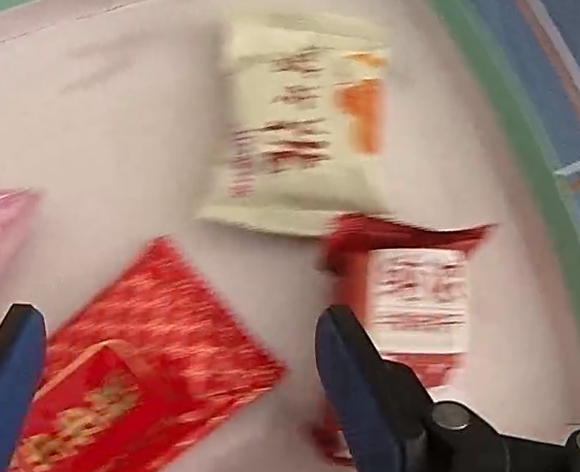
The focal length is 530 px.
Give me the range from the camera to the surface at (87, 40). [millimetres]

That's 196 mm.

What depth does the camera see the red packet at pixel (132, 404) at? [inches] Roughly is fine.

Depth: 6 in.

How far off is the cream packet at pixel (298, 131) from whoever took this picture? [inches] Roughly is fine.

About 7 in.

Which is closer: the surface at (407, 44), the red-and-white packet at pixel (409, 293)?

The red-and-white packet at pixel (409, 293) is the nearer one.

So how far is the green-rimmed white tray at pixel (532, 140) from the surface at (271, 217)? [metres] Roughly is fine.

Best guess: 0.10 m.

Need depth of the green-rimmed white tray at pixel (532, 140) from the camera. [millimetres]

Roughly 181 mm from the viewpoint.

